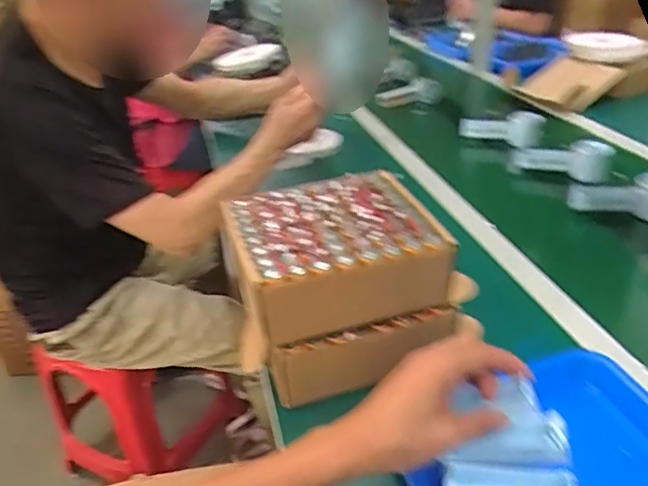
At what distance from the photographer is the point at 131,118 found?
5.371 ft

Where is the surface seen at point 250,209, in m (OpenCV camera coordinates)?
(-0.081, -0.038, 0.602)

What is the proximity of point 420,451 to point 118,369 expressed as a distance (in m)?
0.830

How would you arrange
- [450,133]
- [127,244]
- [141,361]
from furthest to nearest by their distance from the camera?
[450,133] > [141,361] > [127,244]

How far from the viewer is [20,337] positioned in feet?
5.110

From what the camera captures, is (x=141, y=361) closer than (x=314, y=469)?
No

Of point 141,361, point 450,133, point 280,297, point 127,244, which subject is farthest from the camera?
point 450,133

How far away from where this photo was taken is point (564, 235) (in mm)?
930

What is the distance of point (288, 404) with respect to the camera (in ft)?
1.759

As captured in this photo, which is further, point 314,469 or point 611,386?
point 611,386

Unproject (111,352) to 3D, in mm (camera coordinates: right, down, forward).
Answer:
(-393, 204, 1007)

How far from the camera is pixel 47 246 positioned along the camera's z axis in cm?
89.6

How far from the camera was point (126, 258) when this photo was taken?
3.089ft

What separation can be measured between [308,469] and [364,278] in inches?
6.97

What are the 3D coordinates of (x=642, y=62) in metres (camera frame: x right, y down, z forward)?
(0.747, -0.425, 1.241)

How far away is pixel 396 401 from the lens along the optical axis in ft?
1.299

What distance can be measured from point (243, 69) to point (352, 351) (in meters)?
1.023

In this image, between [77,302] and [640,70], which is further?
[640,70]

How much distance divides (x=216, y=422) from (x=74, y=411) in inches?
13.80

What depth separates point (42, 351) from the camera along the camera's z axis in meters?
1.042

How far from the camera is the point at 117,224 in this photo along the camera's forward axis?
83.2cm

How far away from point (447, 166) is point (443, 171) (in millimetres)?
21

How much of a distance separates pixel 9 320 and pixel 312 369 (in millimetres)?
1308
